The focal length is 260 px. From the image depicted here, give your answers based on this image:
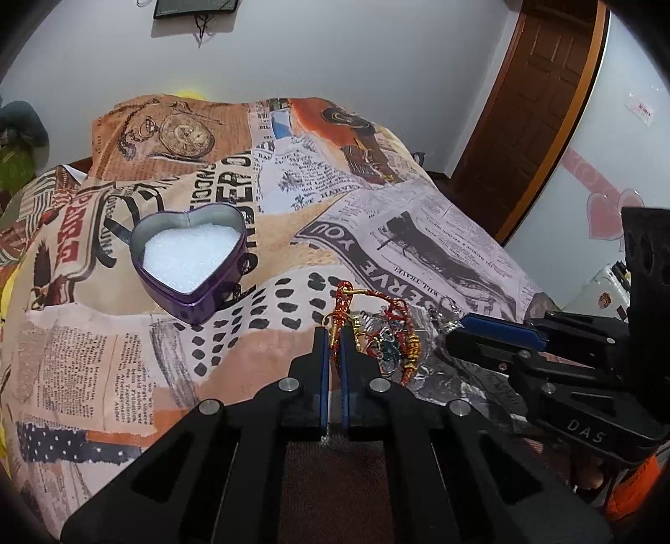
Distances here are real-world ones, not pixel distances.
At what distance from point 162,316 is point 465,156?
2280mm

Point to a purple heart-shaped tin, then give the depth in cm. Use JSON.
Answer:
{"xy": [188, 293], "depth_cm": 14.3}

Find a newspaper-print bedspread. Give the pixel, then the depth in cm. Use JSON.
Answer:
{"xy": [418, 251], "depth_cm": 24.4}

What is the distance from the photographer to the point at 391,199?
0.302 m

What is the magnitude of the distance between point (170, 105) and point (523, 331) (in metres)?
0.681

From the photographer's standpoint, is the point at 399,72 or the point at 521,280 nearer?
the point at 521,280

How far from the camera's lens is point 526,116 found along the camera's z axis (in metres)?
1.201

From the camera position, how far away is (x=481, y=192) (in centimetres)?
173.9

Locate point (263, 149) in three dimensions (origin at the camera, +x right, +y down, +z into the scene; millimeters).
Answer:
(-110, -183, 350)

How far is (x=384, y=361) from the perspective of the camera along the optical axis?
13.2 cm

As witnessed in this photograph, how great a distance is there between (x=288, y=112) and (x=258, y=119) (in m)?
0.089

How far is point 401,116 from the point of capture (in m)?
1.504

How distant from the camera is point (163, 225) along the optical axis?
0.182m

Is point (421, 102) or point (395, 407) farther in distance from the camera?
point (421, 102)

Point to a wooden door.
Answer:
(528, 104)

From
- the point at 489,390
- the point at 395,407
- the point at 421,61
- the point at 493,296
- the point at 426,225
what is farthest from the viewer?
the point at 421,61

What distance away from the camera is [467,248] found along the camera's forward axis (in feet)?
0.971

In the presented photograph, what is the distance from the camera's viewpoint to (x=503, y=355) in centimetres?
10.6

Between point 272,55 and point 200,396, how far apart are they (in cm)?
143.2

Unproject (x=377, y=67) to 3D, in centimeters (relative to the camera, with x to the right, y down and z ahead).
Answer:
(25.0, -120.6, 116.6)
